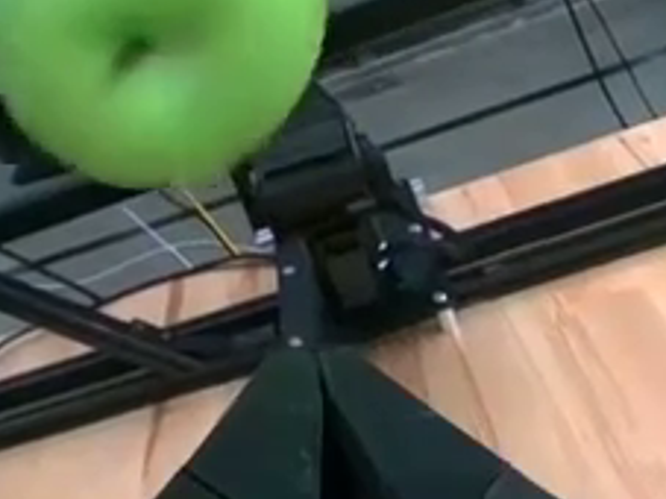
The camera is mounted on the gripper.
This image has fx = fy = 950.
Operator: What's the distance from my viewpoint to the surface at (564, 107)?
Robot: Depth: 295.1 centimetres.
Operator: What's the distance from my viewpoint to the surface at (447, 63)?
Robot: Depth: 354.7 centimetres.
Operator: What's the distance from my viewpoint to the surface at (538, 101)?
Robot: Depth: 304.8 centimetres.
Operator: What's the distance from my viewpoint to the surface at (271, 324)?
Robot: Depth: 71.9 centimetres.
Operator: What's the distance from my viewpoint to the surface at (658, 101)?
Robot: Depth: 279.0 centimetres.
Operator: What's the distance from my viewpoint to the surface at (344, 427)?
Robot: Depth: 8.6 centimetres.
